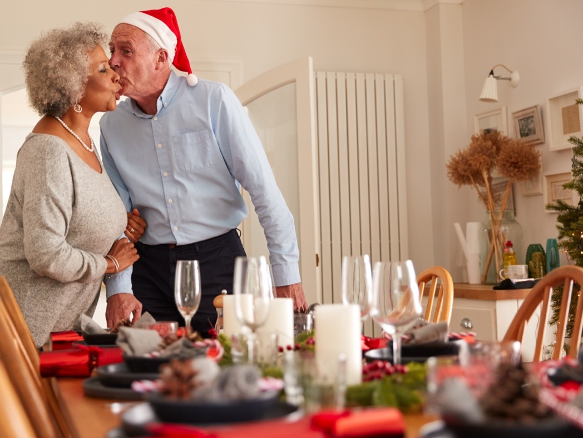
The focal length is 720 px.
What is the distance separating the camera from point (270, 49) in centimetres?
461

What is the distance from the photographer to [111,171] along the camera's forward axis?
104 inches

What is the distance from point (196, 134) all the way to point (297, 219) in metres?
1.57

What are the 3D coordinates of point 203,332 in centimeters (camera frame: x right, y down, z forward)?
(-30, 38, 241)

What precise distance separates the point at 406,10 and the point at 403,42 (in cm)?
22

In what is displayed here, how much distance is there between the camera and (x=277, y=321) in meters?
1.38

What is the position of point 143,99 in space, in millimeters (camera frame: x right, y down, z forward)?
(-537, -432, 2594)

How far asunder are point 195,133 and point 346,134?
2.30 metres

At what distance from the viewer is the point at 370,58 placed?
4841 mm

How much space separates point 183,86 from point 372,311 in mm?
1585

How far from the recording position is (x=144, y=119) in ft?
8.52

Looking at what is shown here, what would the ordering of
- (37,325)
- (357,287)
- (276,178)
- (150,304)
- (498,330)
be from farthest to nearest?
(276,178)
(498,330)
(150,304)
(37,325)
(357,287)

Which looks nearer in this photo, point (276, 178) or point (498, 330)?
point (498, 330)

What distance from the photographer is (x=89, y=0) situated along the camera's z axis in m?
4.25

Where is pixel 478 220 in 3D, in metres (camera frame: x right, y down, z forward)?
(1.20, 0.01, 4.66)

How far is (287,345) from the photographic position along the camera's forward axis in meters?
1.37

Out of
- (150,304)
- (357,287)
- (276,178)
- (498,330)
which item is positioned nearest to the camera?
(357,287)

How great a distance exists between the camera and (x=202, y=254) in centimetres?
249

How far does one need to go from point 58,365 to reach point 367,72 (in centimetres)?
376

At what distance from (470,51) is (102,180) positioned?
10.4 feet

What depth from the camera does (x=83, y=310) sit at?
7.35 ft

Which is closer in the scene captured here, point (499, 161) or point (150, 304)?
point (150, 304)

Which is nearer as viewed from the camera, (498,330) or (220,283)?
(220,283)
